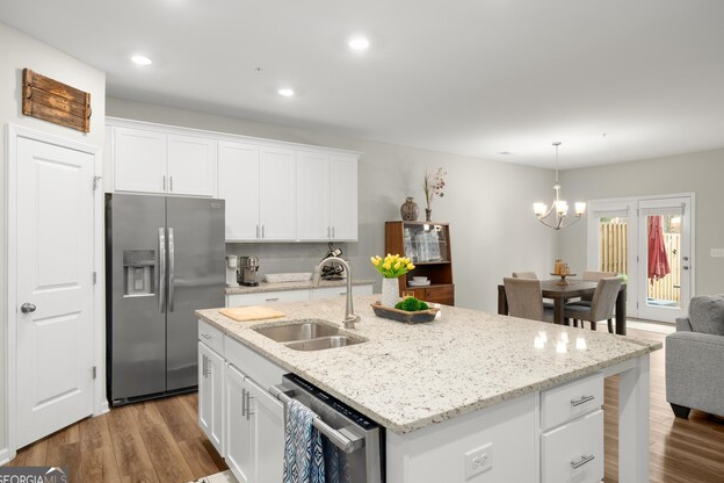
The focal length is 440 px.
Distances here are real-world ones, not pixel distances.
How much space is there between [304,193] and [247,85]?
52.7 inches

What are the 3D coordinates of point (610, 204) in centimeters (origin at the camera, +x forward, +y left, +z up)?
(733, -416, 61)

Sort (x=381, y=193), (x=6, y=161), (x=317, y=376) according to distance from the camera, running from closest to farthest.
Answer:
(x=317, y=376), (x=6, y=161), (x=381, y=193)

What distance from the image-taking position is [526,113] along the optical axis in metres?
4.51

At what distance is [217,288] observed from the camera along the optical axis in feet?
12.9

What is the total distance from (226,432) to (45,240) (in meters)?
1.84

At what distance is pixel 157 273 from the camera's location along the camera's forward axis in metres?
3.63

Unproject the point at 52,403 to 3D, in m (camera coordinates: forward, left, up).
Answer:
(3.01, 2.10, -1.10)

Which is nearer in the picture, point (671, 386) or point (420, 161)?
point (671, 386)

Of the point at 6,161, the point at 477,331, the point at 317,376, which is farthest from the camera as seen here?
the point at 6,161

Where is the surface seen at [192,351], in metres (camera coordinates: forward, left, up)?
(3.81, 1.47, -0.95)

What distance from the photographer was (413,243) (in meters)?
5.71

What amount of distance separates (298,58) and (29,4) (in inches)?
61.6

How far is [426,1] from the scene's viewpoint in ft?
8.00

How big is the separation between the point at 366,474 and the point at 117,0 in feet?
8.78

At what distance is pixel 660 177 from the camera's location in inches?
265

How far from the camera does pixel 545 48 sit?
300 cm

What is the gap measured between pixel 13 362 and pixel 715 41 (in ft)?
16.1

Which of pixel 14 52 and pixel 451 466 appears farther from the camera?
pixel 14 52

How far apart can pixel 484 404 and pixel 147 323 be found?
10.4ft

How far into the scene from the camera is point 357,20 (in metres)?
2.63

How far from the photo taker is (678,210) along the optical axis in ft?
21.5

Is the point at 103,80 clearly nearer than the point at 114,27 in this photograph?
No
